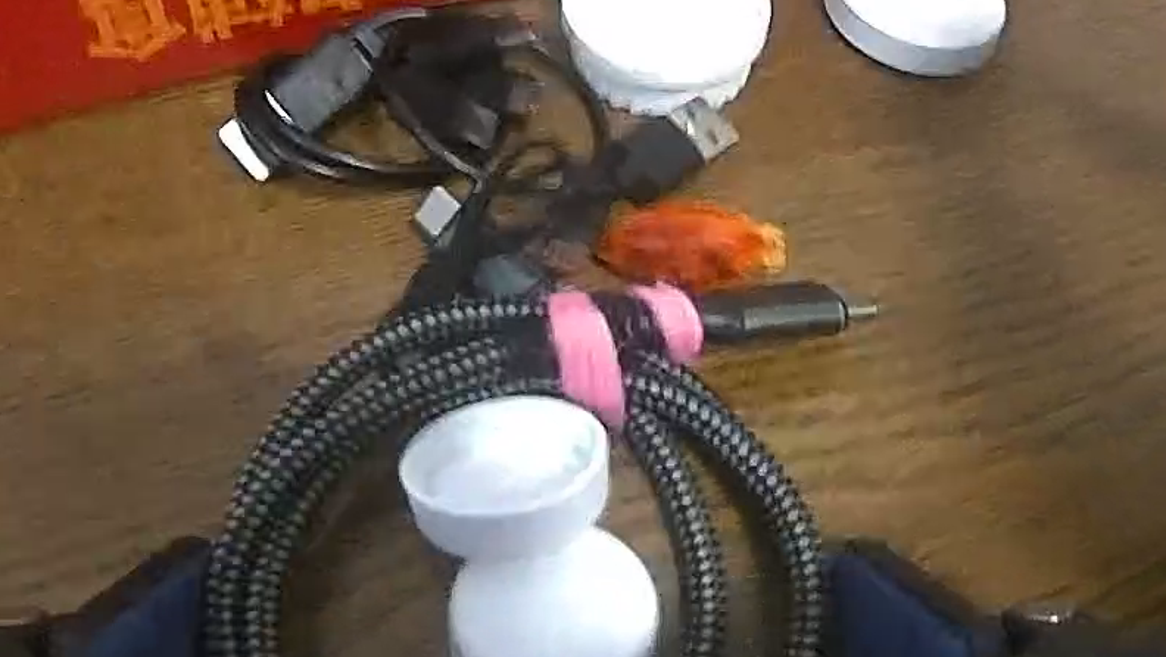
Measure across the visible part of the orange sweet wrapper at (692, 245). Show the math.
True span ≈ 3.1 cm
Opposite edges: (606, 229), (785, 263)
Span in pixels = √((785 − 606)² + (263 − 229)²) = 182 px
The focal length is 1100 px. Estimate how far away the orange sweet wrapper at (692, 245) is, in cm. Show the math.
Depth = focal length × true span ÷ span in pixels = 1100 × 3.1 ÷ 182 = 18.7 cm
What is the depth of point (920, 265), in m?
0.195
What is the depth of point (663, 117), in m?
0.205
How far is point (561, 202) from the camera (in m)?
0.198
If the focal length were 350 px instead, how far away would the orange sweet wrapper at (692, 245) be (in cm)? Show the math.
Depth = focal length × true span ÷ span in pixels = 350 × 3.1 ÷ 182 = 6.0 cm
